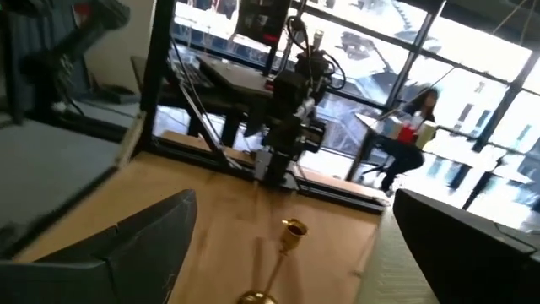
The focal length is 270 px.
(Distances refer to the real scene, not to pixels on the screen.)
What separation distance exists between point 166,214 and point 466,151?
11.497ft

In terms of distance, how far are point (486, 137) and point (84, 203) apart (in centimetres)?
473.8

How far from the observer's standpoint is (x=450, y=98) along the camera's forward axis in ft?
11.986

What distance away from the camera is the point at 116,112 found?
302.5 centimetres

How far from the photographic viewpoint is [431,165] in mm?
3812

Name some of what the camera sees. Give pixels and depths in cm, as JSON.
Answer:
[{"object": "lone gold holder", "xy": [287, 238], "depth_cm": 33.4}]

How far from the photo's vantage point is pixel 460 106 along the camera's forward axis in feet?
12.117

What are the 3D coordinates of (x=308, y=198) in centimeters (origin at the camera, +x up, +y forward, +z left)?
(-13.0, 76.5, -9.3)

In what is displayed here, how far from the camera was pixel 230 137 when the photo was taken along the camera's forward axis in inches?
49.22

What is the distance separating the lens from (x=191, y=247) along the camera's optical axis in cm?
46.6

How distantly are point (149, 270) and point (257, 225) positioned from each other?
1.723 ft

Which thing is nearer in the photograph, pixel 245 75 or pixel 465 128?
pixel 245 75

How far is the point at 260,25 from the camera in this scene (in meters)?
1.328

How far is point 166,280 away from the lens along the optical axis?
0.270 feet

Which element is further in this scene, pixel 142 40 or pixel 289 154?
pixel 142 40

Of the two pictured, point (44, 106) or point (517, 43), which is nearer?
point (44, 106)

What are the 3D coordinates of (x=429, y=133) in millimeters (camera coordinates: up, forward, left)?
(160, 2350, -1337)

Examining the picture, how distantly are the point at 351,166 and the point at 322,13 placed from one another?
190.1cm
